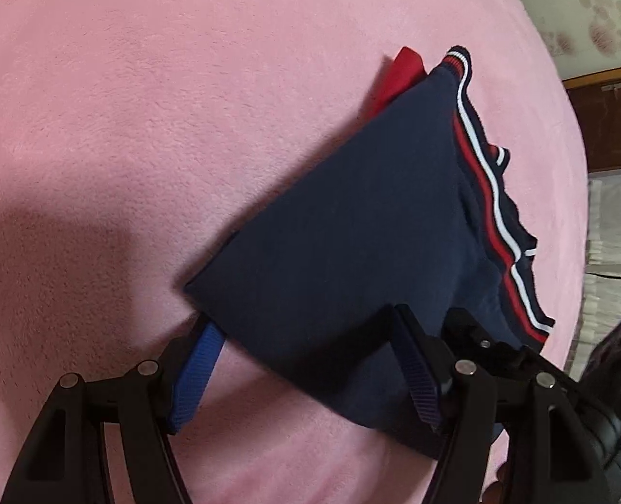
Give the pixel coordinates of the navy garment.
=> x=355, y=233
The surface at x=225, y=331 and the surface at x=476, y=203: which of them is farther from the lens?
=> surface at x=476, y=203
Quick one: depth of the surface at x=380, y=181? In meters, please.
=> 0.134
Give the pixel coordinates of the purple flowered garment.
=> Purple flowered garment not found
